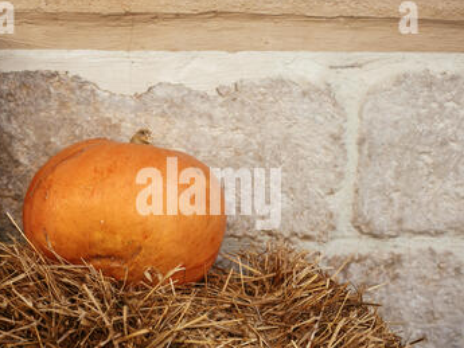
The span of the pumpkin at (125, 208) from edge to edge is 31 cm.
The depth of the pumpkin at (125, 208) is 89 cm.
